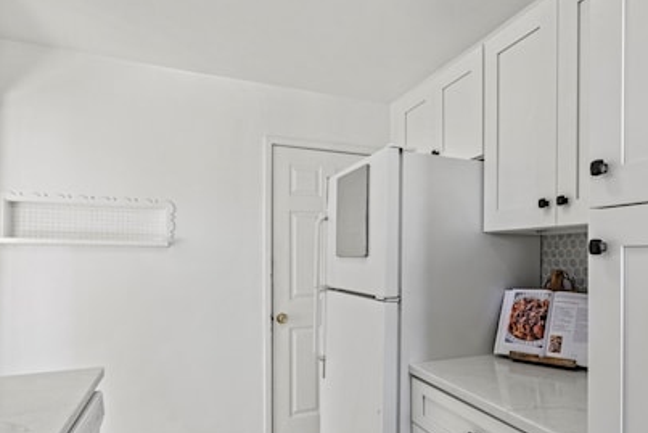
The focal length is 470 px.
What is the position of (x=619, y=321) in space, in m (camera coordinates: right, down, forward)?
(0.58, 0.20, 0.83)

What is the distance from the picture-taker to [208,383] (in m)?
2.85

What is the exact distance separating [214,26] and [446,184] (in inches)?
53.6

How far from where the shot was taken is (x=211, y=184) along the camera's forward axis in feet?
9.62

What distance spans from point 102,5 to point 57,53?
0.64 meters

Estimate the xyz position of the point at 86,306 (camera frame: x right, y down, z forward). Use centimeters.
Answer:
(-124, 49, 271)

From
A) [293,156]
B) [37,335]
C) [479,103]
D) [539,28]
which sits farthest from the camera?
[293,156]

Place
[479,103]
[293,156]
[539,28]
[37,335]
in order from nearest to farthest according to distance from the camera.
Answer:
[539,28]
[479,103]
[37,335]
[293,156]

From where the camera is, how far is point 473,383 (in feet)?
4.57

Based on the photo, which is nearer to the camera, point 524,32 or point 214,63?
point 524,32

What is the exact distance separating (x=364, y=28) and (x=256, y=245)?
141cm

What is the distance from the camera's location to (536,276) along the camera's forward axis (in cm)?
188

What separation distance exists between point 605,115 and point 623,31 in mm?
156

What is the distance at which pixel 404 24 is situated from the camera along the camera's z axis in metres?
2.20

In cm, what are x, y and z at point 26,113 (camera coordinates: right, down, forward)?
(-147, -50, 270)

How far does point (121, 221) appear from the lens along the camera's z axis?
2.80 metres

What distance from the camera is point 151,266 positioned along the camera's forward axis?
2.82m

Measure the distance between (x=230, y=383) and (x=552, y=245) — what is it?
202 centimetres

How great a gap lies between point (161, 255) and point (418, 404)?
181 cm

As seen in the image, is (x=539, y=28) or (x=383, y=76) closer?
(x=539, y=28)

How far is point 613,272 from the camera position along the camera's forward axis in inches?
33.5

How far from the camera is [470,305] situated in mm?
1751
